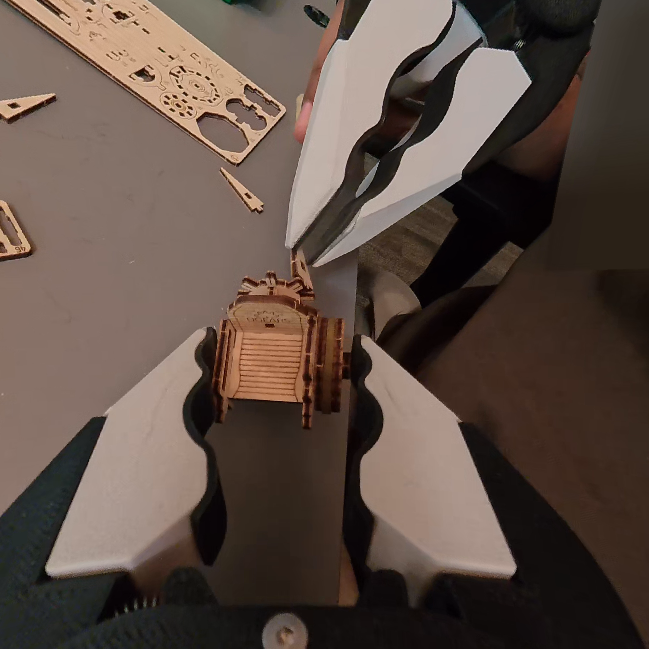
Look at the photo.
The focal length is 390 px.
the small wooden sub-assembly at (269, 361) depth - 5 inches
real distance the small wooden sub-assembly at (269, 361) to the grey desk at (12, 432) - 4 inches
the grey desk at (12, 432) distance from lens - 5 inches
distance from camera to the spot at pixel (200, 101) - 10 inches
